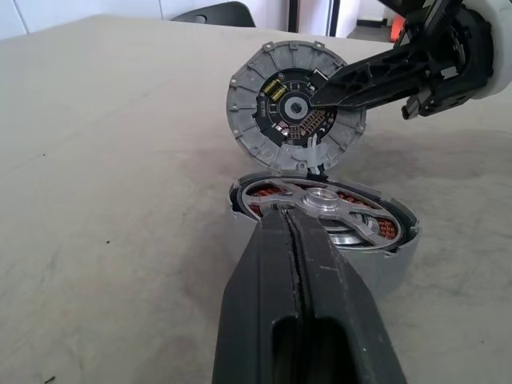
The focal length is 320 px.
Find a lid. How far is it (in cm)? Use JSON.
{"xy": [289, 135], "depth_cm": 20.9}
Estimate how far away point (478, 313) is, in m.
0.144
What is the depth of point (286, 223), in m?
0.086
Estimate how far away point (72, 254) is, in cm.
17.3
